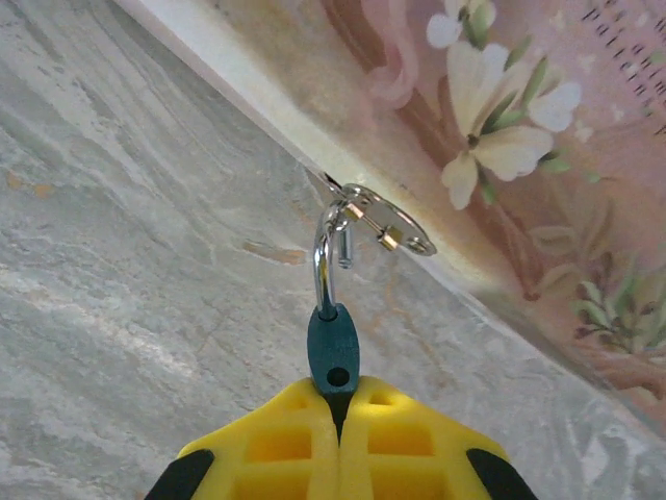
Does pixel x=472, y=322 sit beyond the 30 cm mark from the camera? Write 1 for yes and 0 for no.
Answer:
0
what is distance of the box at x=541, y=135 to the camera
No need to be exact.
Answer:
about 17 cm
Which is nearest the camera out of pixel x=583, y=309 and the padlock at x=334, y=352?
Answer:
the padlock at x=334, y=352
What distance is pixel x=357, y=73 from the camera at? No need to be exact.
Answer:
about 14 cm
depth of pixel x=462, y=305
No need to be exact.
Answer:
about 18 cm
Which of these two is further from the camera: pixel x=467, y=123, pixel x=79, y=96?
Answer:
pixel x=467, y=123
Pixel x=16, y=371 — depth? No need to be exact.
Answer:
about 14 cm
